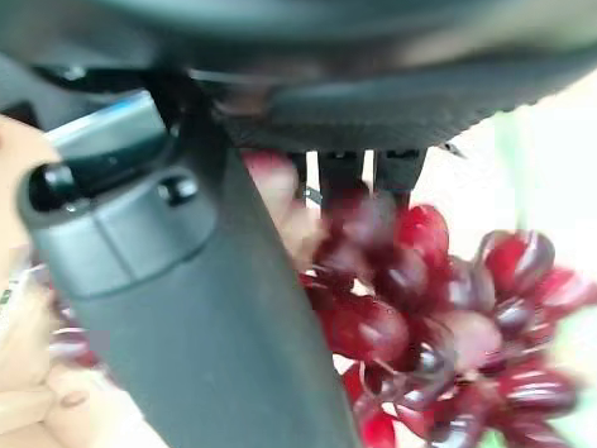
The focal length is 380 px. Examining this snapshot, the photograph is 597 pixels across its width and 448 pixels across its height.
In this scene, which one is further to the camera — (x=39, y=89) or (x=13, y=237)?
(x=13, y=237)

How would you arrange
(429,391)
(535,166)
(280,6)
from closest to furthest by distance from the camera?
(280,6), (429,391), (535,166)

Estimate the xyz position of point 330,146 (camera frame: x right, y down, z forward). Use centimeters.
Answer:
(0.8, -1.9, 9.4)

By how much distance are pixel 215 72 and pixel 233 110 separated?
0.012m

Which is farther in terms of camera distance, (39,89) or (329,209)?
(329,209)

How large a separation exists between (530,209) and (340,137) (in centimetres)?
17.5

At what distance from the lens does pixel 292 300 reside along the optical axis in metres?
0.065

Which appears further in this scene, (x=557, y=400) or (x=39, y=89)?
(x=557, y=400)

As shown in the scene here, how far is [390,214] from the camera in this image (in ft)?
0.442

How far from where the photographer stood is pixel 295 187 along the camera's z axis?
12.7cm

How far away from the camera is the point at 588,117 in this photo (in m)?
0.211

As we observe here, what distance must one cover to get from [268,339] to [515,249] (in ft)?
0.418

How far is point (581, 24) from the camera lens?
0.050 meters

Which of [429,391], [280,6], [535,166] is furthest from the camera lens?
[535,166]

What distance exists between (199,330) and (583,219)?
0.223 m

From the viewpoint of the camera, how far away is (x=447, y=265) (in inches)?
5.28

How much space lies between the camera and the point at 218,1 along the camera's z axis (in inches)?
1.67

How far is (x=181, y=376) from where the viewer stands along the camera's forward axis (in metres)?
0.058

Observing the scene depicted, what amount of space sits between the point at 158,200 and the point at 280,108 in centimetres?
2.5

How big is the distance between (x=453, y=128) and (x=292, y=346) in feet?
0.165

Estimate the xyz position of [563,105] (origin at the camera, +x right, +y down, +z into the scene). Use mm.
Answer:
(143, -63, 216)

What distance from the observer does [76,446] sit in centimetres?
28.1

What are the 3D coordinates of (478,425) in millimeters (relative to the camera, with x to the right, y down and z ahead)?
(63, 71, 129)
